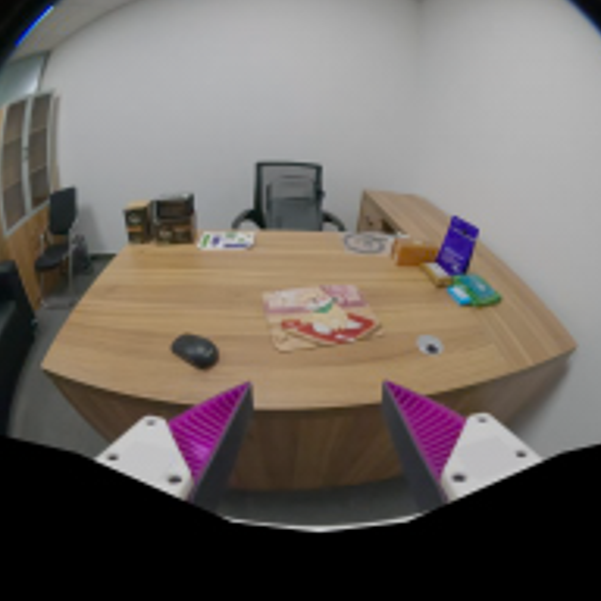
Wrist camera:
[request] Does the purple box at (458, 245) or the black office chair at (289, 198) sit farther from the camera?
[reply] the black office chair
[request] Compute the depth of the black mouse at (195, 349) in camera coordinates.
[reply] approx. 19.9 inches
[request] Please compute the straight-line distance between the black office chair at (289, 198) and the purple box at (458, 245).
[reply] approx. 40.3 inches
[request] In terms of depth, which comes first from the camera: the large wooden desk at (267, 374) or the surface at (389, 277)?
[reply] the large wooden desk at (267, 374)
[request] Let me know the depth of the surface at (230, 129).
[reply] approx. 66.3 inches
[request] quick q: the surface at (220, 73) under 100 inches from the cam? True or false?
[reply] true
